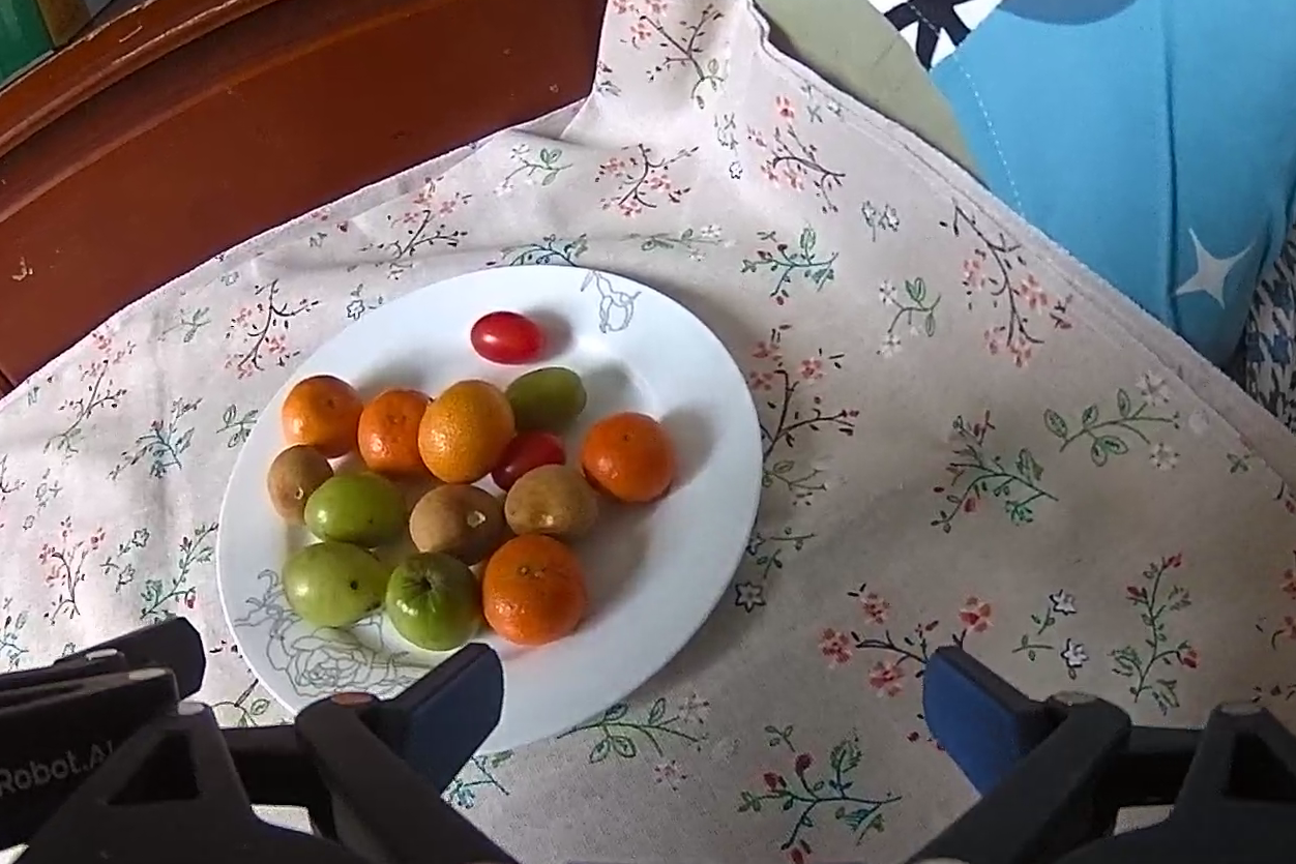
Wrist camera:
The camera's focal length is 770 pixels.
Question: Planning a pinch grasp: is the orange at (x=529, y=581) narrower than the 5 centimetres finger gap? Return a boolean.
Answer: True

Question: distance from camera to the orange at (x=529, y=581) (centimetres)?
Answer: 21.5 centimetres.

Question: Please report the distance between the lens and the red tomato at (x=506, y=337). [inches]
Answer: 11.3 inches.

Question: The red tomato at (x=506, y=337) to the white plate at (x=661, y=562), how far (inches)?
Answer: 4.4 inches.

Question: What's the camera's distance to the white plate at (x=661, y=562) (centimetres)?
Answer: 24.0 centimetres.

